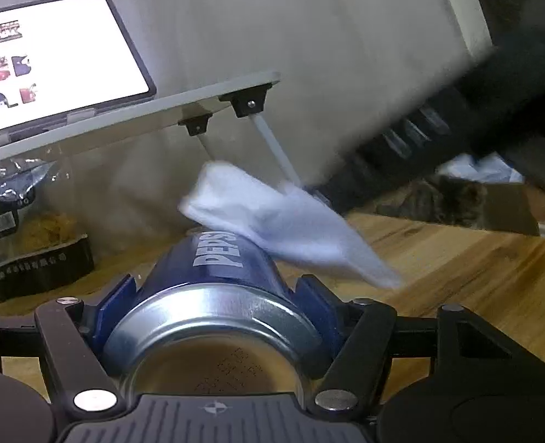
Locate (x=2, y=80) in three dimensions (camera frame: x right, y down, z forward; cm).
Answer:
(-25.6, -13.3, 31.5)

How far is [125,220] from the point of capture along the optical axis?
0.731 meters

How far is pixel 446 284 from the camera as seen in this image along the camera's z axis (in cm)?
32.0

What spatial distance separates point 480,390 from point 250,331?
5.1 centimetres

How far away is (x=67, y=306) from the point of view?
0.096 meters

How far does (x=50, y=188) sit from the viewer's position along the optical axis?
0.643 metres

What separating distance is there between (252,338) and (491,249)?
1.095ft

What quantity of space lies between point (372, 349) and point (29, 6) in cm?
47.7

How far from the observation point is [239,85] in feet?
1.234

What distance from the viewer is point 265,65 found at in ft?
2.499

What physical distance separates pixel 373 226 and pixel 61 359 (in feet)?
1.587

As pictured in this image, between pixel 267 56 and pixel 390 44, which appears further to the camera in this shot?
pixel 390 44

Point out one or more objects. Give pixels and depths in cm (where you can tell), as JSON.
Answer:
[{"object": "tablet", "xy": [29, 76], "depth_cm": 33.0}, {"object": "blue Pepsi can", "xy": [216, 279]}, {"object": "small folding worktop", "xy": [161, 109], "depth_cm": 34.7}]

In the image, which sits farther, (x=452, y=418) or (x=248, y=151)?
(x=248, y=151)

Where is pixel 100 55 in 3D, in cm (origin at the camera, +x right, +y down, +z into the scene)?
(-17.6, -17.1, 37.5)

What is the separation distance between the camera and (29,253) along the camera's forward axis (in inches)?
23.46

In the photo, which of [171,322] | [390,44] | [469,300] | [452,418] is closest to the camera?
[452,418]

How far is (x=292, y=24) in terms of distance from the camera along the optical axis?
0.773 m
